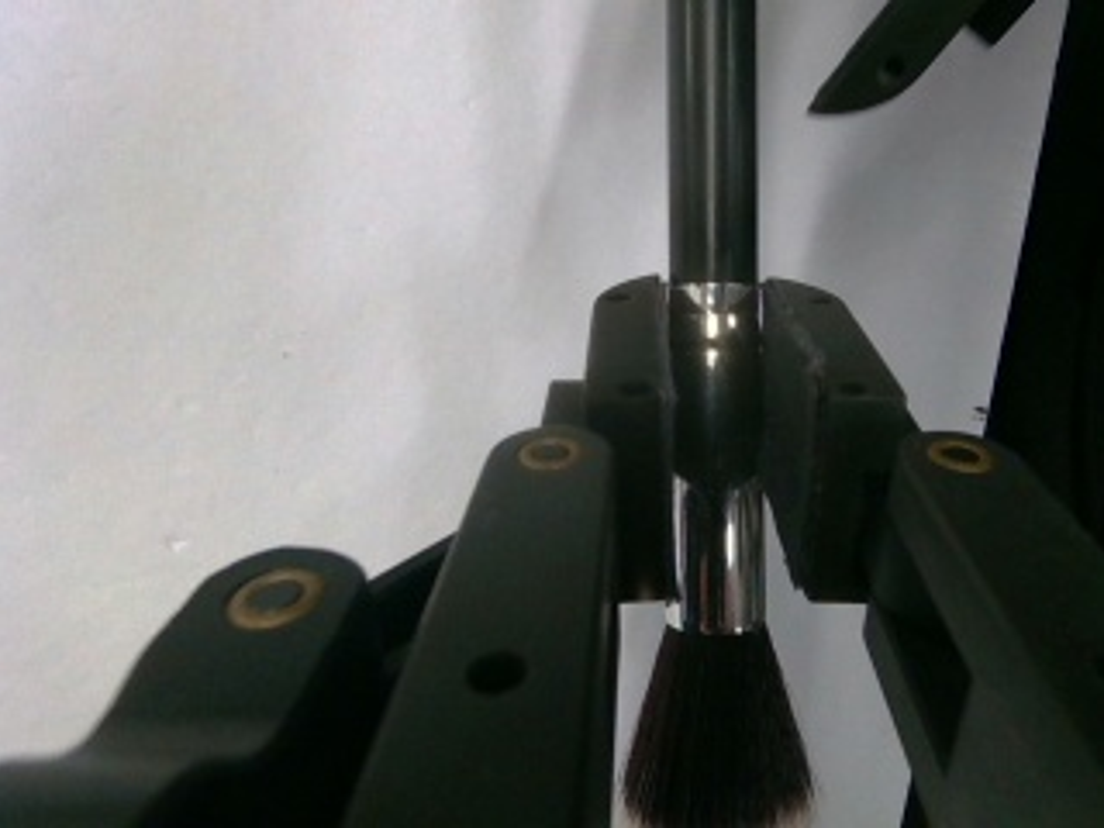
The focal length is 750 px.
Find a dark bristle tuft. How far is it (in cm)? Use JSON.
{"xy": [715, 774], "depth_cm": 9.5}
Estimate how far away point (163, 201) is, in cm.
14.7
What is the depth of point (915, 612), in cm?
7.8
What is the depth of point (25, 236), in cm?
14.4
